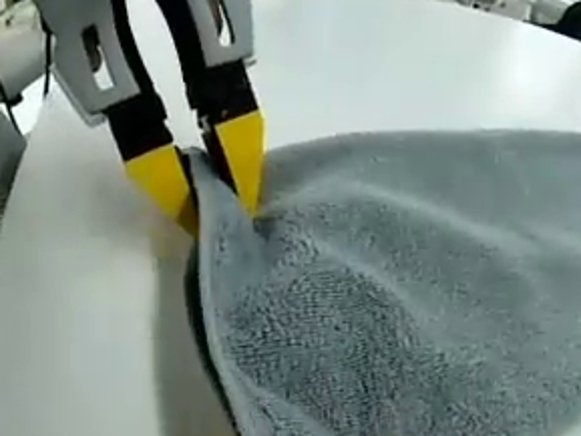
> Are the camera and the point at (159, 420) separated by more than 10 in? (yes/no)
no
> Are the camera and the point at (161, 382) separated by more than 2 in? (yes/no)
yes
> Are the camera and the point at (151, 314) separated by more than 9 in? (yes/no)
no
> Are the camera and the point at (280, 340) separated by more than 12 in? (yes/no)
no
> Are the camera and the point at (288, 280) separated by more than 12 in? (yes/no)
no
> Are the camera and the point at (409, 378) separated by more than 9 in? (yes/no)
no
